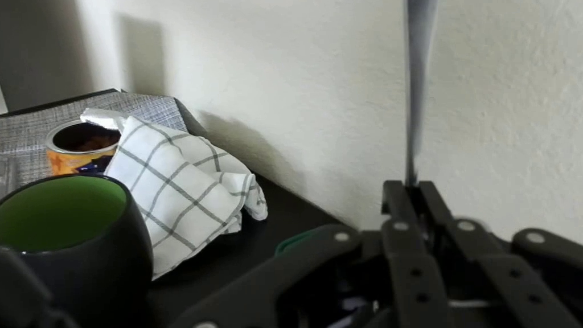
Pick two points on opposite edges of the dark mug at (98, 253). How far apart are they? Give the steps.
Real size ≈ 11.8 cm
Endpoints: (24, 186), (145, 295)
Size in pixels = √((145 - 24)² + (295 - 186)²) = 163 px
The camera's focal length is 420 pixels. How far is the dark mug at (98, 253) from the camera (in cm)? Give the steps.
Depth = focal length · real size / size in pixels = 420 · 11.8 / 163 = 30.4 cm
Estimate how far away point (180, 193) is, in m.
0.418
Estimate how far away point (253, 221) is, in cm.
47.4
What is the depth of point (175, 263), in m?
0.386
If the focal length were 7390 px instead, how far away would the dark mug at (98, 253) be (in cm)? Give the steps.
Depth = focal length · real size / size in pixels = 7390 · 11.8 / 163 = 535.0 cm
